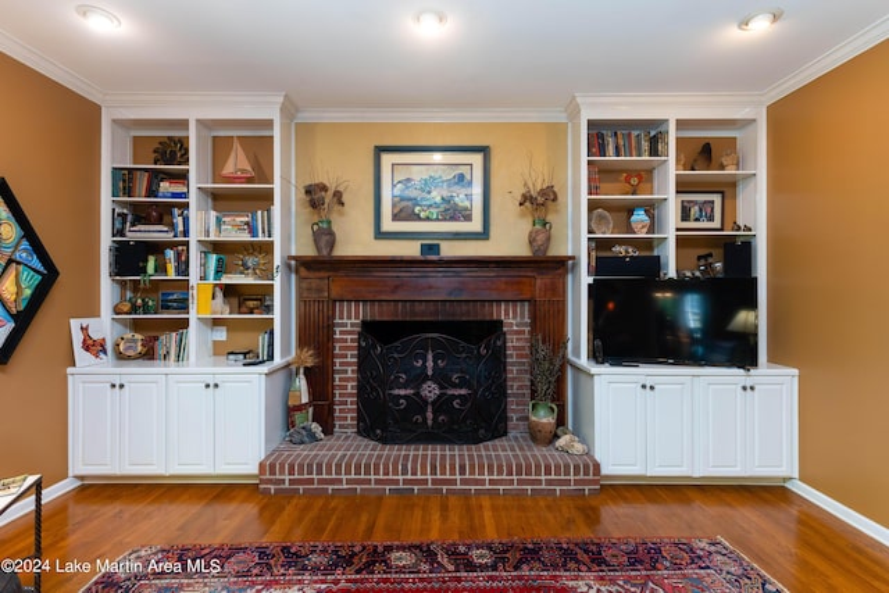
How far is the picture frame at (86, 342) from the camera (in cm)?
304.5
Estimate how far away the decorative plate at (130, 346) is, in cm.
325.8
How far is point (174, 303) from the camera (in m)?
3.383
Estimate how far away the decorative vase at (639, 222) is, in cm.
333.4
